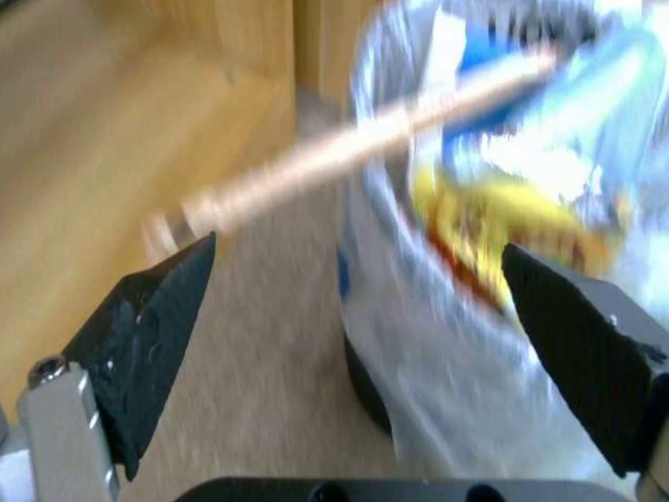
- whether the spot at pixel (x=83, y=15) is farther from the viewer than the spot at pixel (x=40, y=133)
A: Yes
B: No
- A
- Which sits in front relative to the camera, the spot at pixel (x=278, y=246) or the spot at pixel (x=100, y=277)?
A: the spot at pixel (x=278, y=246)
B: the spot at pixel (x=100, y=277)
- B
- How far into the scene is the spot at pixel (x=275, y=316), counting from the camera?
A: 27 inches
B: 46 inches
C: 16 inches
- C
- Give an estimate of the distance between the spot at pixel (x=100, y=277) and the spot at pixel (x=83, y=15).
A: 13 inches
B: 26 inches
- A
